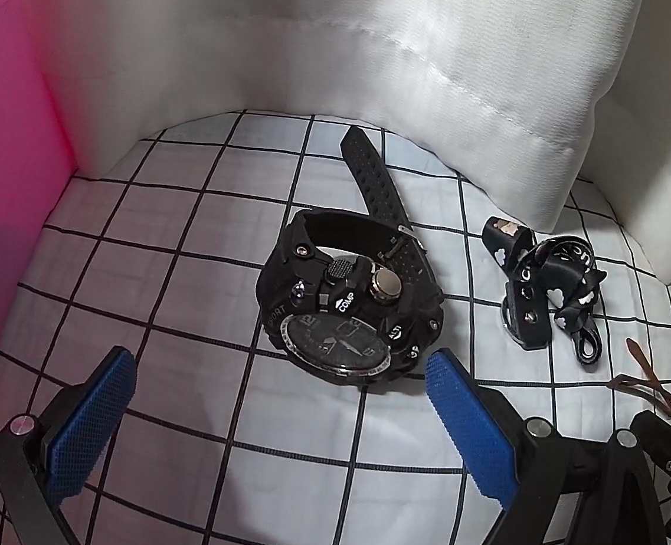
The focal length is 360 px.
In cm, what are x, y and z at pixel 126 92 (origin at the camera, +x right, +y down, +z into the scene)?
(-11.2, -9.9, 15.6)

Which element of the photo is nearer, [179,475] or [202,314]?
[179,475]

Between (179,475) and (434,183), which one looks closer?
(179,475)

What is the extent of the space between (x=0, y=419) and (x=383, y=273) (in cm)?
18.2

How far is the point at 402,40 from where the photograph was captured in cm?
16.1

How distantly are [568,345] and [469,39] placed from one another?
0.15 meters

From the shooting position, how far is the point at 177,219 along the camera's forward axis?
0.17 m

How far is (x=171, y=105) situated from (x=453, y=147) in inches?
6.81

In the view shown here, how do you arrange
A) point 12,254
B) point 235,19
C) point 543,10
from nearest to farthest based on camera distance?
1. point 543,10
2. point 12,254
3. point 235,19

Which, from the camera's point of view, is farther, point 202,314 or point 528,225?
point 528,225

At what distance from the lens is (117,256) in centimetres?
15.6

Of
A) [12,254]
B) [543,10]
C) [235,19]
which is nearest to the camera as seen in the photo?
[543,10]

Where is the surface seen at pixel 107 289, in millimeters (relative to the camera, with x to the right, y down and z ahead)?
(-107, 10, 147)

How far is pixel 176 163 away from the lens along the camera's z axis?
7.46 inches

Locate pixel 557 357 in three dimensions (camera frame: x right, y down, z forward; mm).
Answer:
(112, 44, 154)

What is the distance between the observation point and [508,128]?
0.14m

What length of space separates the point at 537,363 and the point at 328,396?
0.334 ft

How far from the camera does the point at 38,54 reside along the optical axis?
10.9cm

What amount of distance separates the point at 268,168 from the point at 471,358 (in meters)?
0.14

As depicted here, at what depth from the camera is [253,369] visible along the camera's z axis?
0.14 meters

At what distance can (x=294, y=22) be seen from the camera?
17.2 centimetres

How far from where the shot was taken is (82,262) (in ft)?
0.50

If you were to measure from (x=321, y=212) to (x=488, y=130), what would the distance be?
0.309 ft
